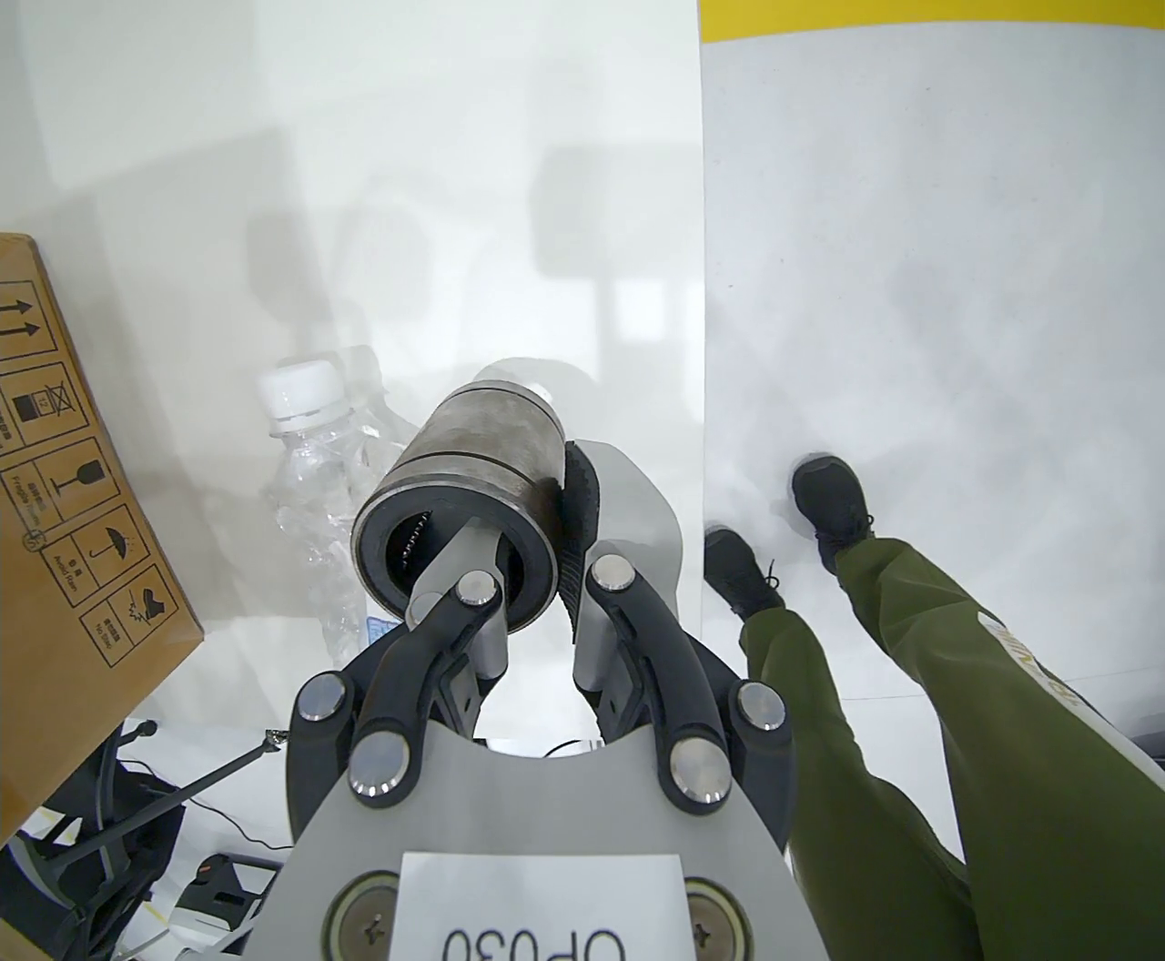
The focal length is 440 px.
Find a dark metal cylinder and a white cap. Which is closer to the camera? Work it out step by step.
Dark metal cylinder: pixel (487, 455), depth ≈ 10.7 cm
White cap: pixel (305, 395), depth ≈ 16.4 cm
Depths: 10.7 < 16.4
Closer: dark metal cylinder
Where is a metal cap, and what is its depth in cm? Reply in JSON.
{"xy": [762, 705], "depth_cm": 6.9}
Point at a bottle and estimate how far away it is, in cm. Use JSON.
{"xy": [338, 449], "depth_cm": 18.2}
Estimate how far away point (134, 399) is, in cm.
20.9
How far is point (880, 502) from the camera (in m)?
0.784
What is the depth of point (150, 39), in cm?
14.6
